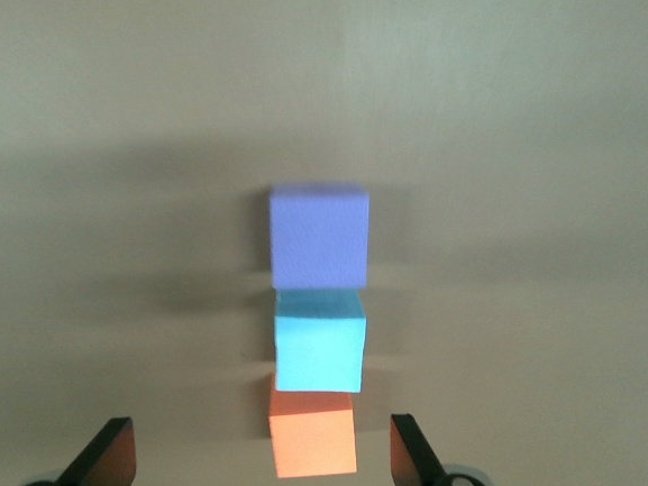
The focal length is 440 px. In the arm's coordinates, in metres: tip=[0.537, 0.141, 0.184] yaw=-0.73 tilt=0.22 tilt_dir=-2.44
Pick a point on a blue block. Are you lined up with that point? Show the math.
Blue block: at (319, 220)
Spot straight below the gripper: (282, 264)
Error right in the image ≈ 0.025 m
Error up in the image ≈ 0.051 m
Image right, in the arm's axes = (cos(yaw), sin(yaw)) = (cos(-0.73), sin(-0.73)) = (0.745, -0.667)
Image up, in the arm's axes = (-sin(yaw), cos(yaw)) = (0.667, 0.745)
Move = error right × image right + error up × image up = 0.025 × (0.745, -0.667) + 0.051 × (0.667, 0.745) = (0.053, 0.021) m
Target = tip + move = (0.537, 0.141) + (0.053, 0.021) = (0.590, 0.162) m
Distance to move = √(0.053² + 0.021²) = 0.057 m
Lined up (within 0.02 m)? 0.057 ≥ 0.02, so no
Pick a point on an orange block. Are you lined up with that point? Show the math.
Orange block: at (312, 422)
Spot straight below the gripper: (282, 264)
Error right in the image ≈ 0.023 m
Error up in the image ≈ -0.105 m
Image right, in the arm's axes = (cos(yaw), sin(yaw)) = (cos(-0.73), sin(-0.73)) = (0.745, -0.667)
Image up, in the arm's axes = (-sin(yaw), cos(yaw)) = (0.667, 0.745)
Move = error right × image right + error up × image up = 0.023 × (0.745, -0.667) + (-0.105) × (0.667, 0.745) = (-0.053, -0.094) m
Target = tip + move = (0.537, 0.141) + (-0.053, -0.094) = (0.484, 0.047) m
Distance to move = √((-0.053)² + (-0.094)²) = 0.108 m
Lined up (within 0.02 m)? 0.108 ≥ 0.02, so no
